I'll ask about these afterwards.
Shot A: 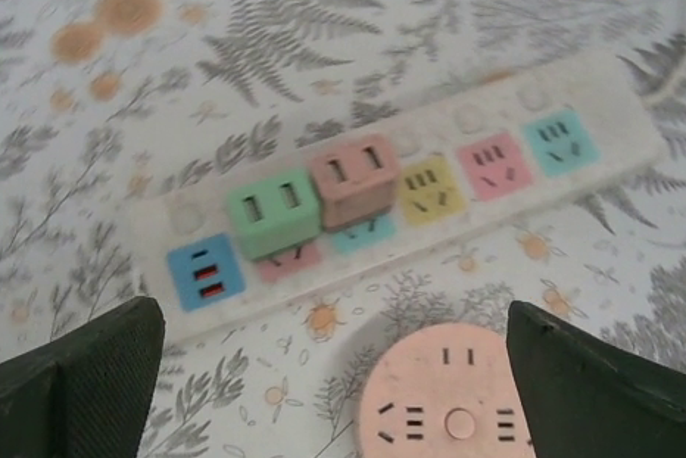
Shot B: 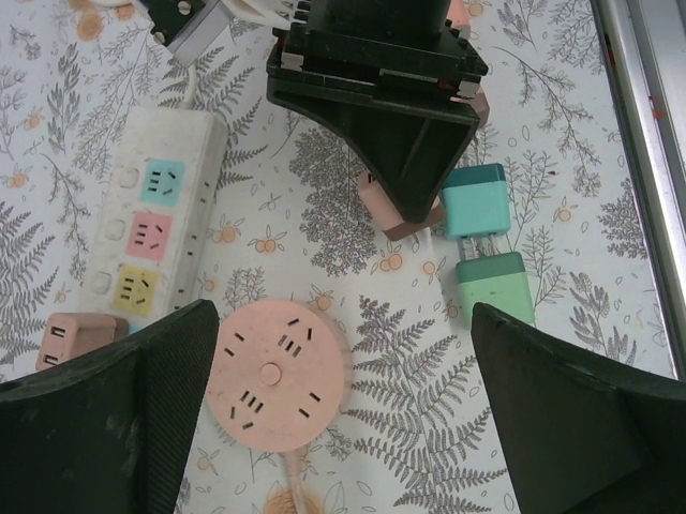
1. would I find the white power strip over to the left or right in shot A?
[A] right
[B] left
A
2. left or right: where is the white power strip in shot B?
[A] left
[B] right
A
